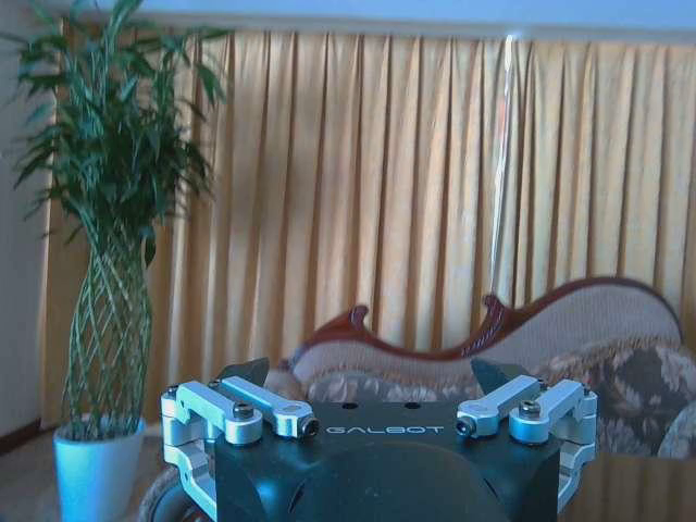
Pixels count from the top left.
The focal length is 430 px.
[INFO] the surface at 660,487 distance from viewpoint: 0.5 metres
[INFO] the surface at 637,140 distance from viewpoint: 2.3 metres
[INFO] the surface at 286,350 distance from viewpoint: 2.4 metres
